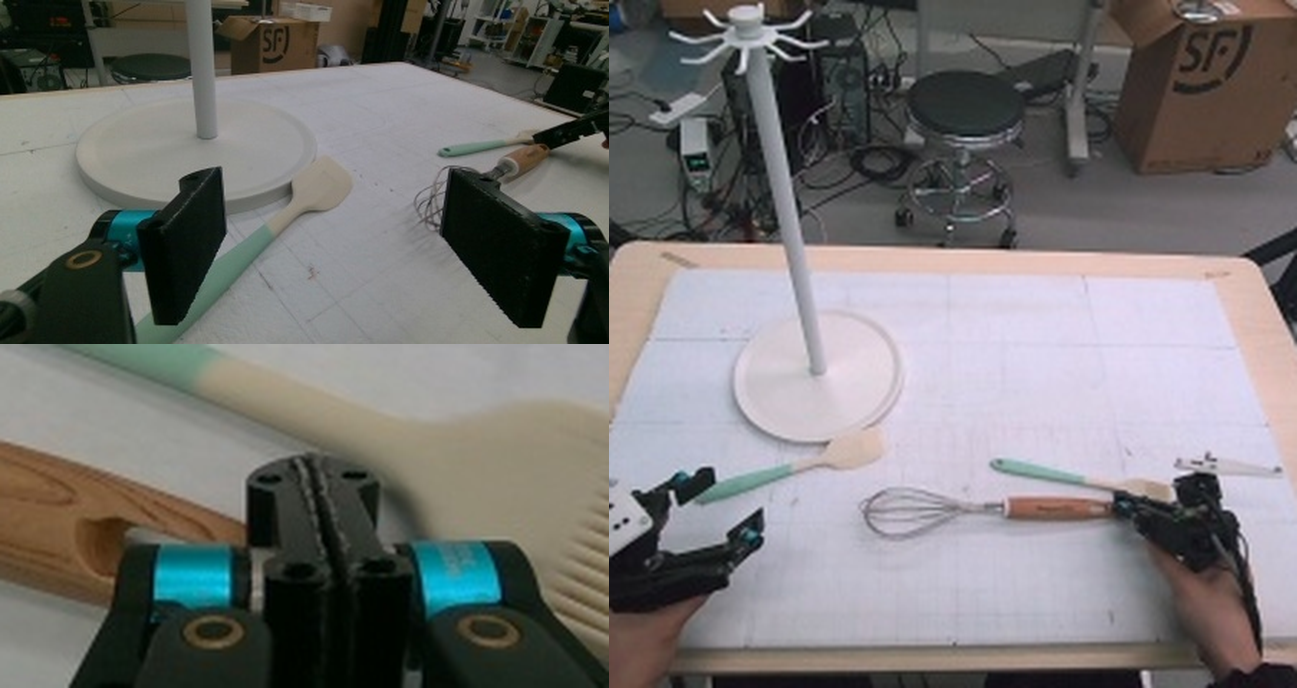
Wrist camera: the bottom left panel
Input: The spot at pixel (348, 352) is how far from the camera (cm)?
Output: 12.9 centimetres
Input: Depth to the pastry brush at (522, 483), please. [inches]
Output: 4.1 inches
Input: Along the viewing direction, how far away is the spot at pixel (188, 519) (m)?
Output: 0.103 metres
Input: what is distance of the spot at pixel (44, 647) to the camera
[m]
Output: 0.120 metres
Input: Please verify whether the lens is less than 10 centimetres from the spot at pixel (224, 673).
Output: yes
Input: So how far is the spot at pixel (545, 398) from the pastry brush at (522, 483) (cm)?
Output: 1.9 centimetres
